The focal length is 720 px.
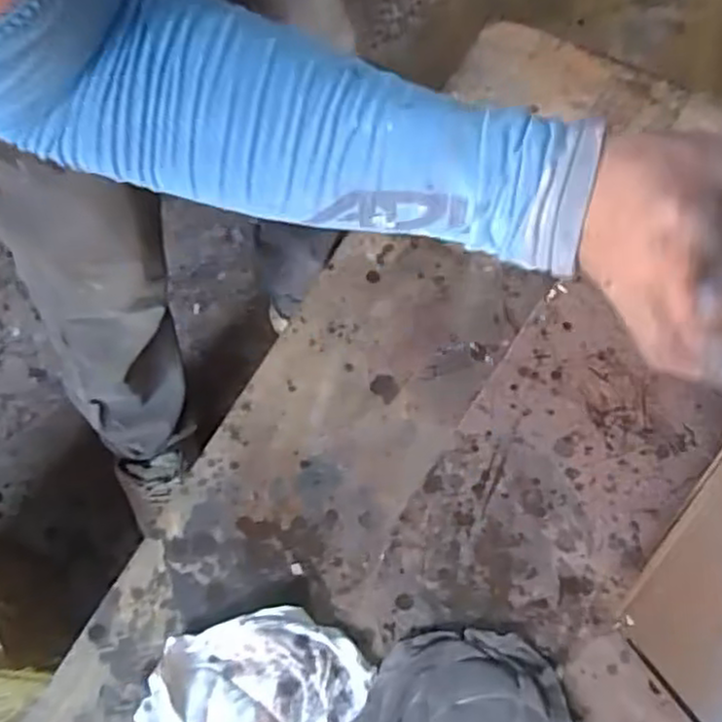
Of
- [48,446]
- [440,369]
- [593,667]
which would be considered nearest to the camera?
[593,667]

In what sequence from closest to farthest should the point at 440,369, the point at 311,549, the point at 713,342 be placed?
the point at 713,342, the point at 311,549, the point at 440,369

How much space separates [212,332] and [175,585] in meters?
0.634

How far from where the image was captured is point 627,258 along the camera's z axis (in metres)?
0.292

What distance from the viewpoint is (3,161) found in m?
0.577

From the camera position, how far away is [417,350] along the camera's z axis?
0.657 m

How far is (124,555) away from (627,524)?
0.785m

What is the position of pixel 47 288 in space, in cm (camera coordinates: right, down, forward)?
(-29.6, -6.4, 73.0)

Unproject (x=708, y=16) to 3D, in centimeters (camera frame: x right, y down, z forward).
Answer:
(62.5, -60.8, 133.3)

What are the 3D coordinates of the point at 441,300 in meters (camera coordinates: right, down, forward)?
(0.076, -0.054, 0.677)

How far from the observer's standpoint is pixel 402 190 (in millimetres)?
322

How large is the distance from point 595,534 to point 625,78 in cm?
47.6

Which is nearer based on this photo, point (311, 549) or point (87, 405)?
point (311, 549)

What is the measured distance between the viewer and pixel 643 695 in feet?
1.656

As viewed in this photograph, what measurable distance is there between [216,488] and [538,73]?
539 millimetres

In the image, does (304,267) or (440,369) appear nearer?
(440,369)

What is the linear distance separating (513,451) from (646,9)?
110.9 cm

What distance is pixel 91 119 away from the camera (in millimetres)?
318

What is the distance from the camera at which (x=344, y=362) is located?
0.657m

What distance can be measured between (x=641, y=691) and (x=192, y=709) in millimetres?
344

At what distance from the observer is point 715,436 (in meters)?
0.587

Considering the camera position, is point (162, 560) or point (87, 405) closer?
point (162, 560)

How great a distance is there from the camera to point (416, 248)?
69.7 cm
